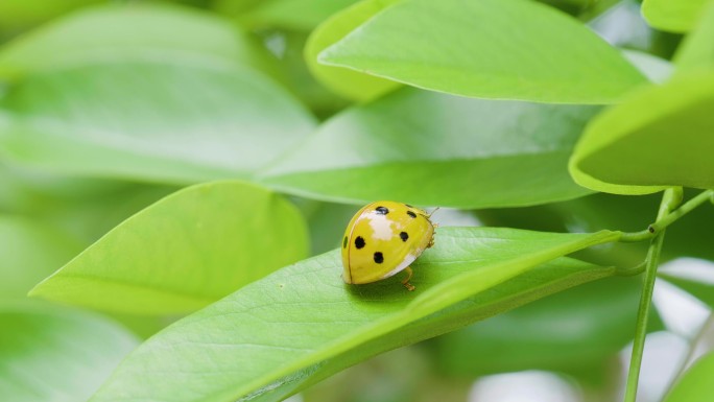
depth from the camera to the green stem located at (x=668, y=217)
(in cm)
Around 8.5 centimetres.
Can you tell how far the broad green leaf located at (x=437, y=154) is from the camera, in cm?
Around 10.2 centimetres.
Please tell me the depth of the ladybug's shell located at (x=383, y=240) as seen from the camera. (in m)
Around 0.093 metres.
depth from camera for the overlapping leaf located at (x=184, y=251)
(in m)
Around 0.096 metres.
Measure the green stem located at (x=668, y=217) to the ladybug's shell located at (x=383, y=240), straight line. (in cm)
Around 2.0 centimetres.
